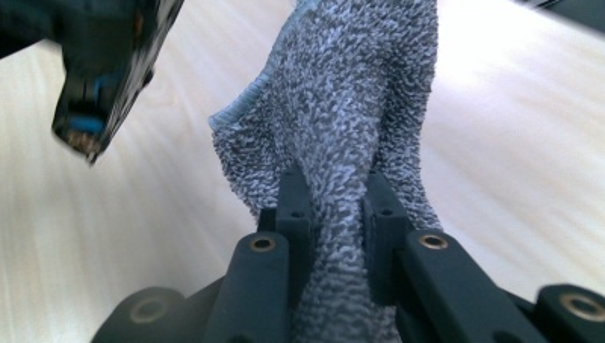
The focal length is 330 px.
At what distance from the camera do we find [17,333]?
218 mm

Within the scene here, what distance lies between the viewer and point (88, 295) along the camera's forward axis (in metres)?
0.226

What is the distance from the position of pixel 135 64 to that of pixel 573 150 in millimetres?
283

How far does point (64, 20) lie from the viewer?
0.099 metres

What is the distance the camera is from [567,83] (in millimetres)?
269

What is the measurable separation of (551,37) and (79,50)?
1.203 feet

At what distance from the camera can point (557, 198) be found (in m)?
0.219

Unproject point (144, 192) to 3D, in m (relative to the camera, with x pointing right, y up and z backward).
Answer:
(-0.129, -0.017, -0.267)

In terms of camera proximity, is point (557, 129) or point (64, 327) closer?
point (64, 327)

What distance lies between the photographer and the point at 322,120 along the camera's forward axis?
91 mm

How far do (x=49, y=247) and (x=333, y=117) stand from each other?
0.889 feet

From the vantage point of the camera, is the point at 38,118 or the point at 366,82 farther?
the point at 38,118

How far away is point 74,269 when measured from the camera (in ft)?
0.781

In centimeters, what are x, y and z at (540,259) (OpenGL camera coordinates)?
(14.5, -5.3, -20.0)

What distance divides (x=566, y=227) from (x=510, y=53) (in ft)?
0.550

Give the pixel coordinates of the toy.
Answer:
(103, 67)

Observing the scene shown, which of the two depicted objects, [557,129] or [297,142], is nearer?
[297,142]

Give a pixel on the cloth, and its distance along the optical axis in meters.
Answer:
[357, 89], 0.091 meters

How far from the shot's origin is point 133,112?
32.3 centimetres
